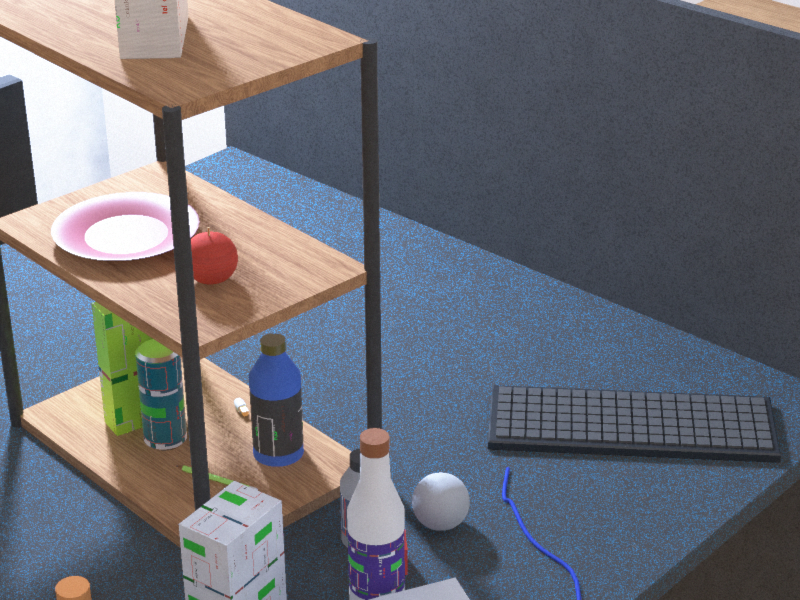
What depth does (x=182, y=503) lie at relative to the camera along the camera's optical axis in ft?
6.518

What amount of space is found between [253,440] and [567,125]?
0.653 meters

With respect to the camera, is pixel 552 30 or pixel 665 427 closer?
pixel 665 427

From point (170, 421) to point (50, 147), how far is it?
1366mm

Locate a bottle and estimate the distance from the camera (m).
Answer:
[276, 405], 2.005 m

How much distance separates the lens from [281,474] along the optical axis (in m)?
2.036

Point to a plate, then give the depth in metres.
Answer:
(119, 226), 1.996 metres

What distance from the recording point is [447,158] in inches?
99.87

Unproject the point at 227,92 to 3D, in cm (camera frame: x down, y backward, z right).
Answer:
(-20.4, -166.7, -17.0)

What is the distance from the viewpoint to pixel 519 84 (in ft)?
7.815

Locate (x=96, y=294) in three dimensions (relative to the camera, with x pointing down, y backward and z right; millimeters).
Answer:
(-6, -1876, -336)

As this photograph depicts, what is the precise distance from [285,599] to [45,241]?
50.7 cm

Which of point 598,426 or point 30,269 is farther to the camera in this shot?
point 30,269

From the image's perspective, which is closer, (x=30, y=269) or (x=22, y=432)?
(x=22, y=432)

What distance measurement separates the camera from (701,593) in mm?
2521

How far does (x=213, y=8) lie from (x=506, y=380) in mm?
669

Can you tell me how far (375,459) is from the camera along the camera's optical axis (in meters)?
1.724

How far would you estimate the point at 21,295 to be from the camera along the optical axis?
244.5 cm

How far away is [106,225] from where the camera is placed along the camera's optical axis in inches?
78.66
